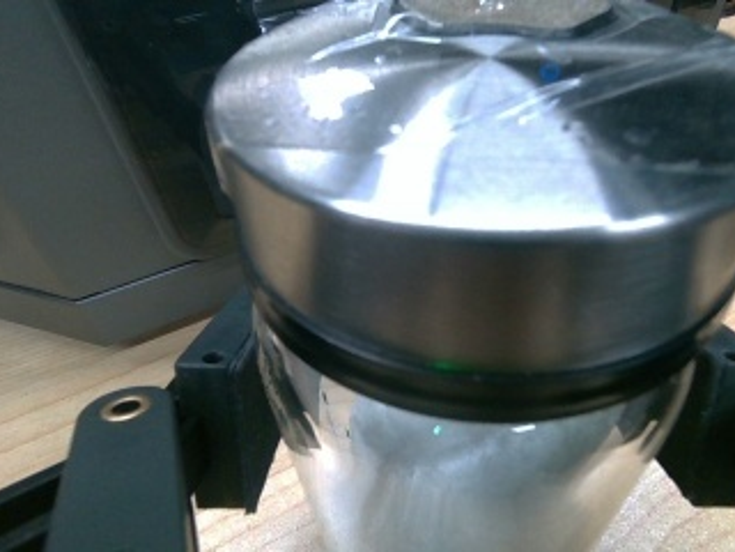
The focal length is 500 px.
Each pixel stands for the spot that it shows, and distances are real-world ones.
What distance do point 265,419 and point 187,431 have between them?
0.049 ft

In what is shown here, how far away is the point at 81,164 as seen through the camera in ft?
0.467

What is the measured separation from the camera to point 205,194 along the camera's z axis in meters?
0.159

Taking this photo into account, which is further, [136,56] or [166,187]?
[166,187]

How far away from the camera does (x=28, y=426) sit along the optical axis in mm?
163

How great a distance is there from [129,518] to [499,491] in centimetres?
4.2

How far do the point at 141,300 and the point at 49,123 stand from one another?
6.3 centimetres

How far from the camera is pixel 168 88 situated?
137mm

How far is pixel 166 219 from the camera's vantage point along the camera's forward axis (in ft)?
0.518

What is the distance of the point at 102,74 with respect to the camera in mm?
129

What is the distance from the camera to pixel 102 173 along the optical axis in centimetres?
14.5

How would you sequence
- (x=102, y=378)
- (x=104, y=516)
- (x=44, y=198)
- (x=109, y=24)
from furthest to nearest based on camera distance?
1. (x=102, y=378)
2. (x=44, y=198)
3. (x=109, y=24)
4. (x=104, y=516)

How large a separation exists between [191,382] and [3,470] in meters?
0.120

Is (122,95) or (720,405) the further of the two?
(122,95)

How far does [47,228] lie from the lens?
15.0cm

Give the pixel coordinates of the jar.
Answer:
[497,231]

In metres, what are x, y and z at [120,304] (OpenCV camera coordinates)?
(-0.083, 0.010, 0.173)

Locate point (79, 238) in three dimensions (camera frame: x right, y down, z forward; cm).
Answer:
(-8.6, -1.1, 15.5)
